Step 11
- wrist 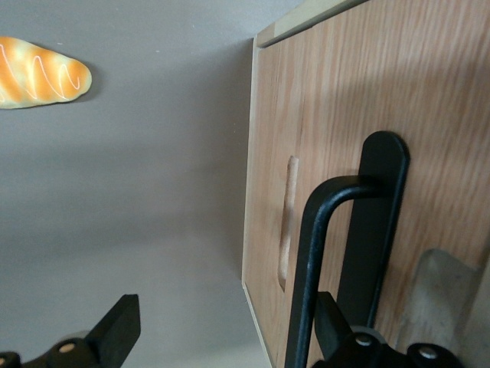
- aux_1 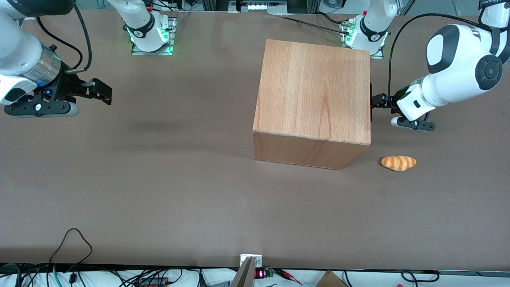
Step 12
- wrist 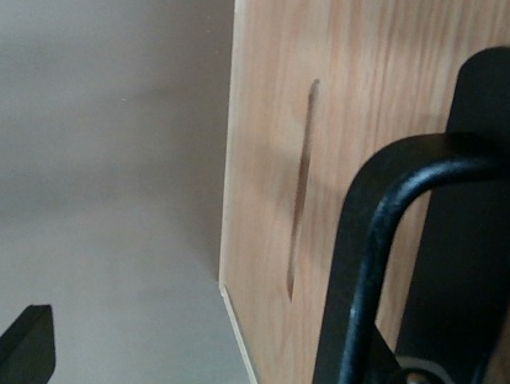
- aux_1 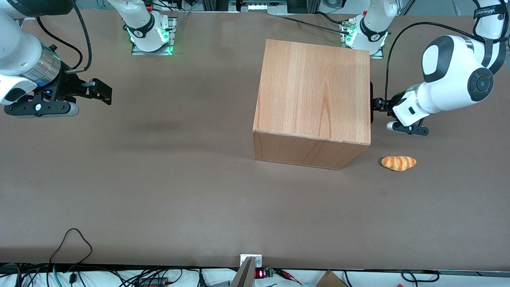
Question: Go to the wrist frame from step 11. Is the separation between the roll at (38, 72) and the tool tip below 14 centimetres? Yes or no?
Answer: no

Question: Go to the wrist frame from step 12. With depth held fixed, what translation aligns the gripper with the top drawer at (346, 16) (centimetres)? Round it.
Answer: 6 centimetres to the right / 9 centimetres up

